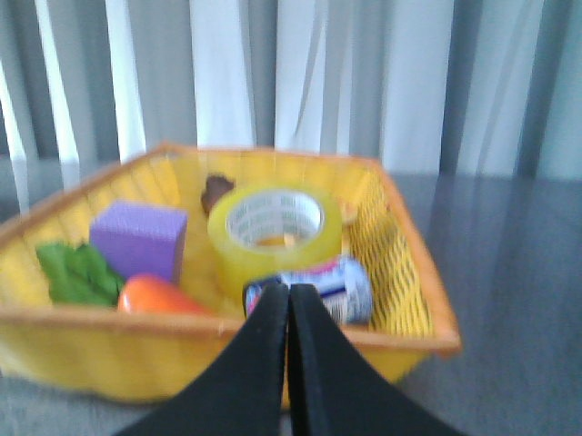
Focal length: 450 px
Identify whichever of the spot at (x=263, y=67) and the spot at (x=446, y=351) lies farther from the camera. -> spot at (x=263, y=67)
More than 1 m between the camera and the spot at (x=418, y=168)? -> no
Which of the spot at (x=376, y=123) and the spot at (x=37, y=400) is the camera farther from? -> spot at (x=376, y=123)
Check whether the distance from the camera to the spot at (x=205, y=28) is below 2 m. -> yes
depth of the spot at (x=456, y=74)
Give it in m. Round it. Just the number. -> 0.71
